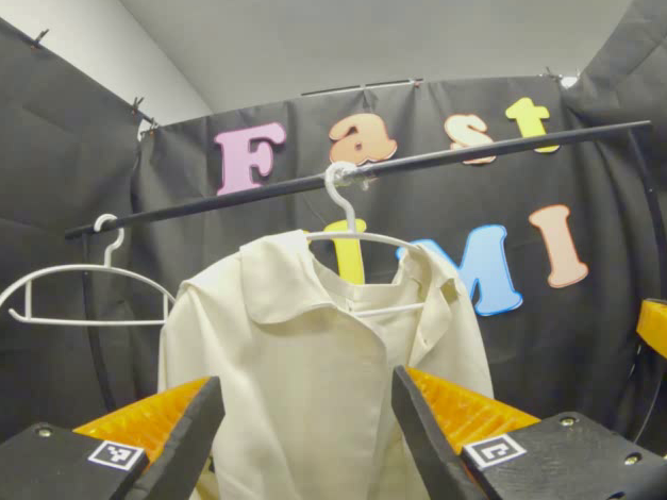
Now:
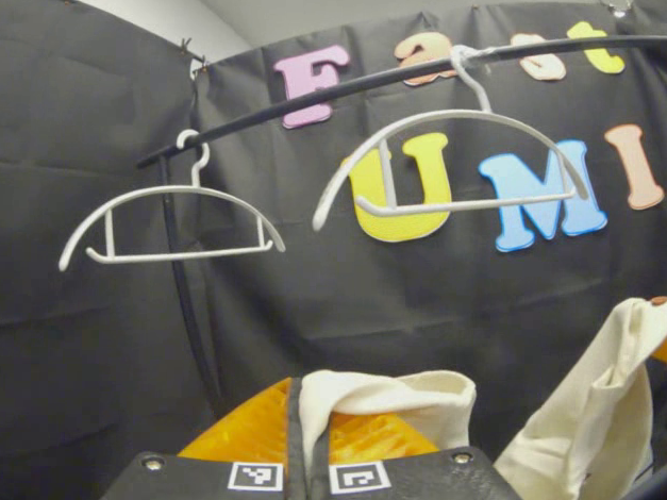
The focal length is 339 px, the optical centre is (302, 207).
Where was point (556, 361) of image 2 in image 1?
hidden
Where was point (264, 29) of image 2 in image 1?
[222, 86]
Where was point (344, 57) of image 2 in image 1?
[280, 136]
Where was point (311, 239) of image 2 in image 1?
hidden
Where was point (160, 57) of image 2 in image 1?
[110, 116]
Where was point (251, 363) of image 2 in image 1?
hidden
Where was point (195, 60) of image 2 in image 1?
[144, 120]
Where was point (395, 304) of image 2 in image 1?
hidden
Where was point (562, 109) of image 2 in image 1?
[487, 192]
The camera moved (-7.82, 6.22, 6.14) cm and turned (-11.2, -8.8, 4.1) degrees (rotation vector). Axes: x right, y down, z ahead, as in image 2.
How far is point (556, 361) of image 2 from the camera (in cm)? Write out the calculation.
Match in image 1: hidden, so can't triangulate
Depth ≈ 61.5 cm
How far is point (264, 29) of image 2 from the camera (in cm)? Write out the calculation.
Match in image 1: (222, 86)
Lens distortion: too large to triangulate
Depth ≈ 273.1 cm
